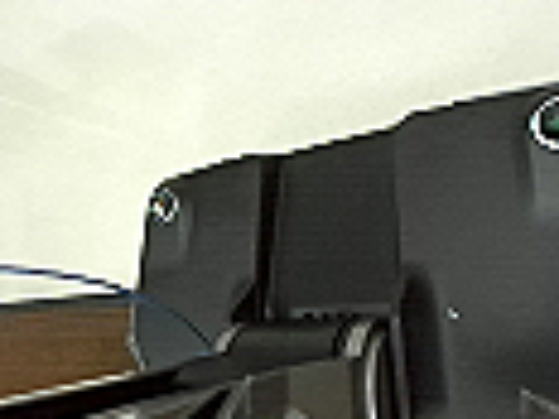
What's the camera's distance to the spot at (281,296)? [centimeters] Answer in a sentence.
From where the picture was taken, the spot at (281,296) is about 56.1 cm away.
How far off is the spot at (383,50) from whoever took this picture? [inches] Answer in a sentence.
The spot at (383,50) has a depth from the camera of 32.7 in.
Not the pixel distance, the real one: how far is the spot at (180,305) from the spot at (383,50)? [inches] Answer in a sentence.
A straight line from the spot at (180,305) to the spot at (383,50) would be 23.4 in long.
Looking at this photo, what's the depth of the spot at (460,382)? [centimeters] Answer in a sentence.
Measured from the camera, the spot at (460,382) is 39.5 cm away.
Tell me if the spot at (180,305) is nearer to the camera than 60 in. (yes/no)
yes
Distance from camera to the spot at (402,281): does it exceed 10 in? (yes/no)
yes
